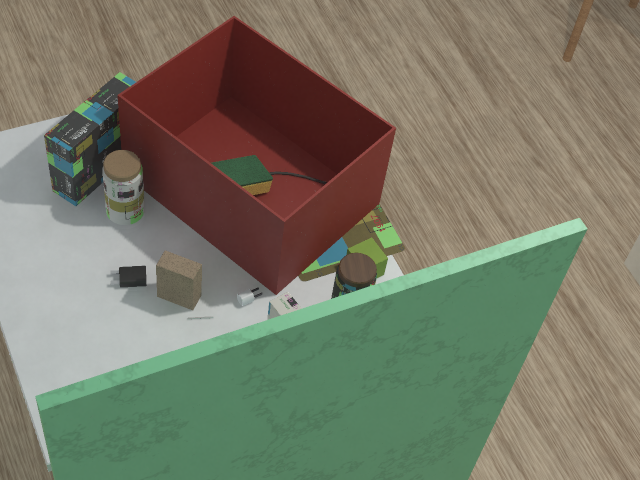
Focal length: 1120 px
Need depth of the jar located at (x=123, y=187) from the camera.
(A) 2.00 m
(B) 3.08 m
A
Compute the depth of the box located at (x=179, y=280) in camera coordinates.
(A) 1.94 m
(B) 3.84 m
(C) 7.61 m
A
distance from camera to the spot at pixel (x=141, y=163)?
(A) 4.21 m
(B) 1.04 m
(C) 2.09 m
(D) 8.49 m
C
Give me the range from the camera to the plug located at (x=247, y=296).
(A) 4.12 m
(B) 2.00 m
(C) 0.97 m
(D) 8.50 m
B
